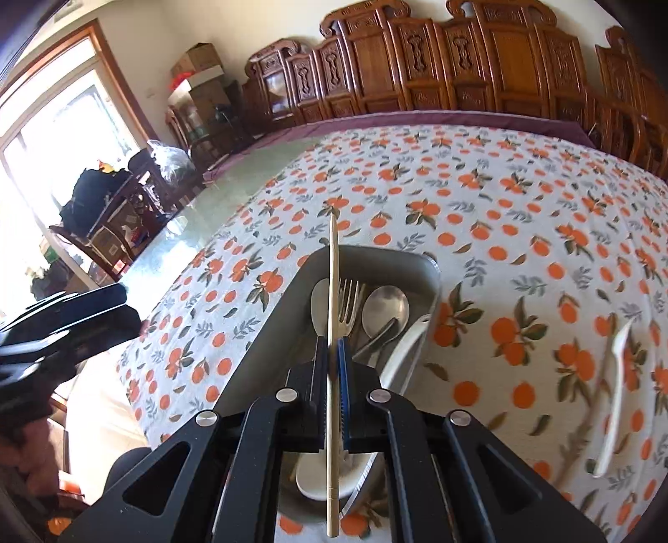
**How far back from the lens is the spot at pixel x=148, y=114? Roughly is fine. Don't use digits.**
one thousand three hundred twenty-eight millimetres

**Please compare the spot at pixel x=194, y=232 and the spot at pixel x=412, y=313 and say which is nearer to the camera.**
the spot at pixel x=412, y=313

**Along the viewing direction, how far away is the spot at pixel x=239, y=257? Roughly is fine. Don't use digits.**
three hundred eighty-eight millimetres

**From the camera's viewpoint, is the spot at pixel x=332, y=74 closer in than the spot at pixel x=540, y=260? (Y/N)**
N

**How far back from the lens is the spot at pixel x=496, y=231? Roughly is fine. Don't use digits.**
two hundred fifty-two millimetres

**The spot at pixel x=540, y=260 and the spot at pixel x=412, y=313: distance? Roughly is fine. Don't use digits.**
one hundred fifty-eight millimetres

